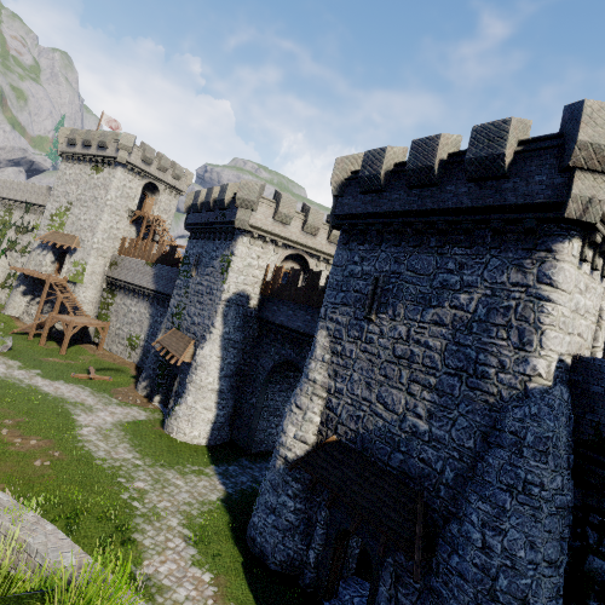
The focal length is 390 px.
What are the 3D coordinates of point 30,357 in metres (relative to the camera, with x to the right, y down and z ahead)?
(-23.03, 4.48, 35.02)

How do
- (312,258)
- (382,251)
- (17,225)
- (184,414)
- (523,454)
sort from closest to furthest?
(523,454) → (382,251) → (184,414) → (312,258) → (17,225)

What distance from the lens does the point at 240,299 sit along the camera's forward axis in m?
26.8

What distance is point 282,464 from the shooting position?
16.9m

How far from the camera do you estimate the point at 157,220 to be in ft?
148

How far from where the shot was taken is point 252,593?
47.1 ft

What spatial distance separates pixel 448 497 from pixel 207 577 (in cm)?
899

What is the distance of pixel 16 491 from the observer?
17.0 m

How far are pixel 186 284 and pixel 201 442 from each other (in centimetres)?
1217

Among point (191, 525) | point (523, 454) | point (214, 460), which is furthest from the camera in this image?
point (214, 460)

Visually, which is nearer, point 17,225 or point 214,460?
point 214,460

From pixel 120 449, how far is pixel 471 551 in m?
18.9

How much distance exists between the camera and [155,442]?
80.3 ft

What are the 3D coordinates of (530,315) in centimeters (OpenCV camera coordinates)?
(643, 33, 1060)

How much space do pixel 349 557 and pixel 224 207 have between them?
21321mm

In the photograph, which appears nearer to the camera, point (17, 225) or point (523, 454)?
point (523, 454)

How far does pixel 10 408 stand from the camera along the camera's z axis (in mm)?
24558

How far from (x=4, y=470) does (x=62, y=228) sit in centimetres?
3464

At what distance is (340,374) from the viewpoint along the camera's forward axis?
1609 cm

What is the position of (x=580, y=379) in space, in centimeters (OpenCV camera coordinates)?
(785, 214, 1070)

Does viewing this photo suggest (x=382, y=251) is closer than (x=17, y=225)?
Yes

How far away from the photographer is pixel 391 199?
49.2 ft

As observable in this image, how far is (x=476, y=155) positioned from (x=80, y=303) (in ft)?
141
